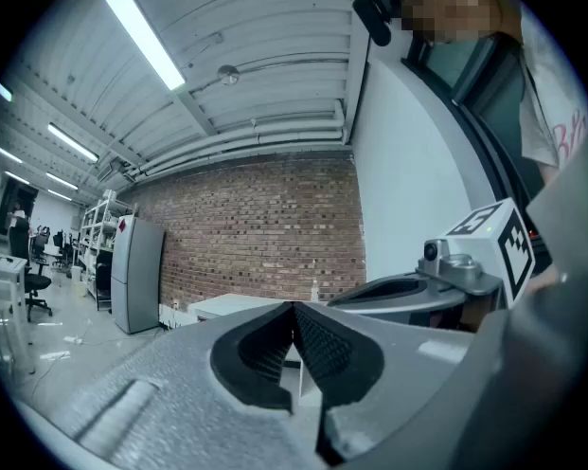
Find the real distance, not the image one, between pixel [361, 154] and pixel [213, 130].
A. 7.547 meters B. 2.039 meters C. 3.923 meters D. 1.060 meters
B
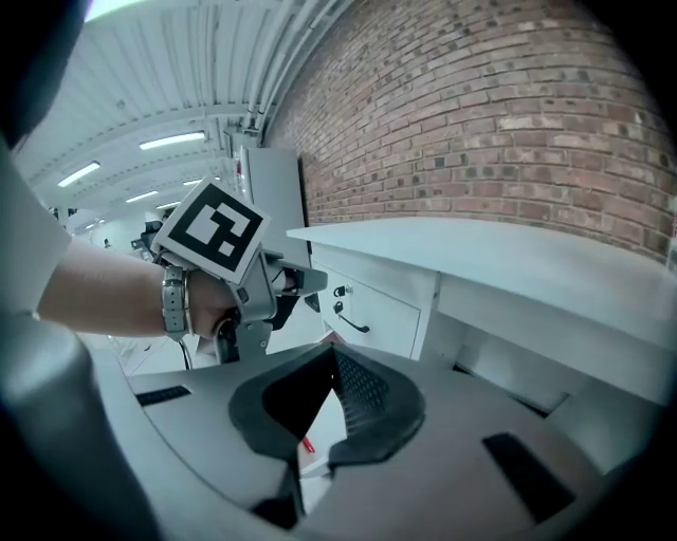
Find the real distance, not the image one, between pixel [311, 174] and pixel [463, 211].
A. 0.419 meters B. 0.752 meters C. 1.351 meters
C
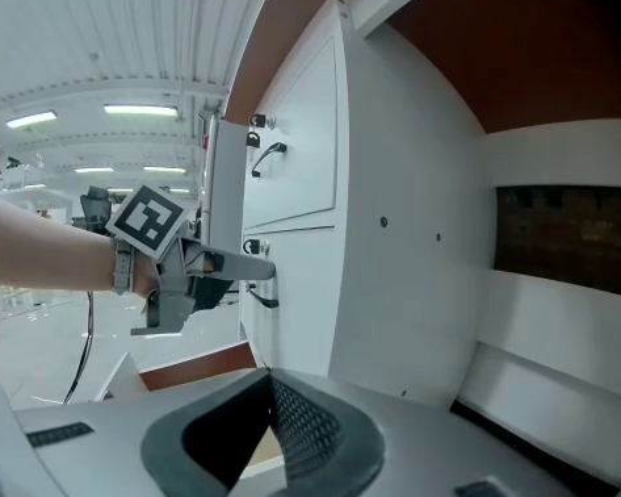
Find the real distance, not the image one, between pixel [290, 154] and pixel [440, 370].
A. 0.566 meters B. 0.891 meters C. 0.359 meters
C
